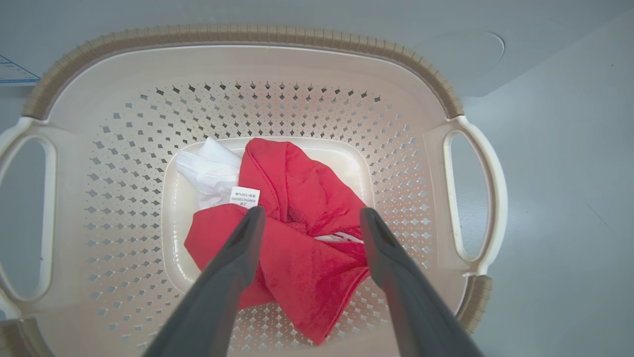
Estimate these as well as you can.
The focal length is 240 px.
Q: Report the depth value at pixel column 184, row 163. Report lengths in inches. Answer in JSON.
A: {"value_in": 9.8}
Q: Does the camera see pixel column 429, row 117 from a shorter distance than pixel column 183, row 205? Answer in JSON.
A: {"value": true}
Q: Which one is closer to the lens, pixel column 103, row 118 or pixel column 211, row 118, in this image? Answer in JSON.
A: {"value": "pixel column 103, row 118"}
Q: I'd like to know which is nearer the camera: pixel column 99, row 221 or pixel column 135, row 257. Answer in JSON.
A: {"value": "pixel column 99, row 221"}
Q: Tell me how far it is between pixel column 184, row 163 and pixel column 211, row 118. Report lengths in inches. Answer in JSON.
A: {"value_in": 2.3}
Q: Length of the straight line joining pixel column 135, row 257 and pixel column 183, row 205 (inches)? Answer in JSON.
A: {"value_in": 2.6}
